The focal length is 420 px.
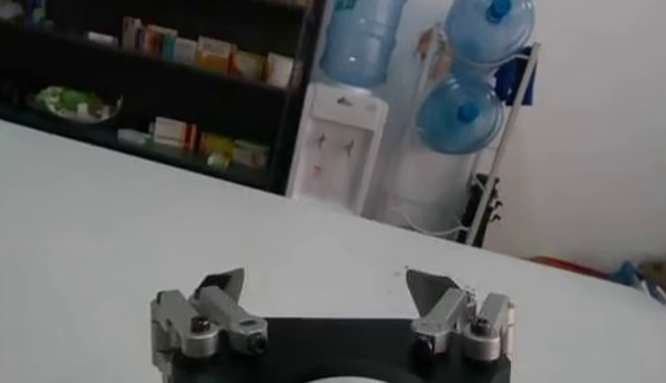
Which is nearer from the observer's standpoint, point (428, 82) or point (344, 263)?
point (344, 263)

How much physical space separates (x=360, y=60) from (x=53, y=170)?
1181mm

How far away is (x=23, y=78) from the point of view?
1.93 metres

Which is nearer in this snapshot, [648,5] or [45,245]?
[45,245]

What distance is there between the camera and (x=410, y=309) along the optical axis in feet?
1.42

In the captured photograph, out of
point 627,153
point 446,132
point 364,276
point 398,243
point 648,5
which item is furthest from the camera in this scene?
point 627,153

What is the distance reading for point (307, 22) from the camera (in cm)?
153.7

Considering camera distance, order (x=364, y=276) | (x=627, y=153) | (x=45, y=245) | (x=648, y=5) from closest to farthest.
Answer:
1. (x=45, y=245)
2. (x=364, y=276)
3. (x=648, y=5)
4. (x=627, y=153)

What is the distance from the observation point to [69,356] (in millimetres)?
274

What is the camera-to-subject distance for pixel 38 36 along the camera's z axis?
1861 millimetres

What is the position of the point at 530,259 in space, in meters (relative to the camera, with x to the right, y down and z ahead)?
(0.903, 0.309, 2.004)

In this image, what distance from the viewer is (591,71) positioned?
174.4 cm

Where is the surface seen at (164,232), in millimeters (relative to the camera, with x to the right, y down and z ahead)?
(-185, 45, 457)

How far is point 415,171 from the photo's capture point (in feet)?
6.33

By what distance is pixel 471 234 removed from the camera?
5.415 ft

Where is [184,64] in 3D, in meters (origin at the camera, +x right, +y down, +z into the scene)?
(-0.591, -0.506, 1.630)

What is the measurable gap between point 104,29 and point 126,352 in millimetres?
1989

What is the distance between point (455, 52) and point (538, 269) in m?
1.04

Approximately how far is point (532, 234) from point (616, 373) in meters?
1.68

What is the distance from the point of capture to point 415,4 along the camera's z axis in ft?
5.60

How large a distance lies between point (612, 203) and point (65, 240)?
2.10 meters

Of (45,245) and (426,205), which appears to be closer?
(45,245)

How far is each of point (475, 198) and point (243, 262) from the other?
5.103 feet
